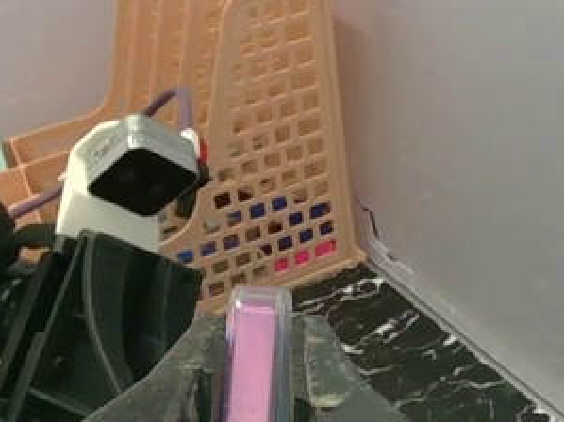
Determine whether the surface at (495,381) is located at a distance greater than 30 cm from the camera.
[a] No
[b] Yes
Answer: b
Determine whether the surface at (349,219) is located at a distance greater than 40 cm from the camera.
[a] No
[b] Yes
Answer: b
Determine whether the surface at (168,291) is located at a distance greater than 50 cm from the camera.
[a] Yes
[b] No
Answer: b
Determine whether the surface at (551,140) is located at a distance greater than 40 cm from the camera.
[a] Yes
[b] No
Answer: a
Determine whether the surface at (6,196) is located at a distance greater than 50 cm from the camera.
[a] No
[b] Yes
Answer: b
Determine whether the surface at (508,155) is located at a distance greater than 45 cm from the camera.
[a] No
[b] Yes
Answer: b
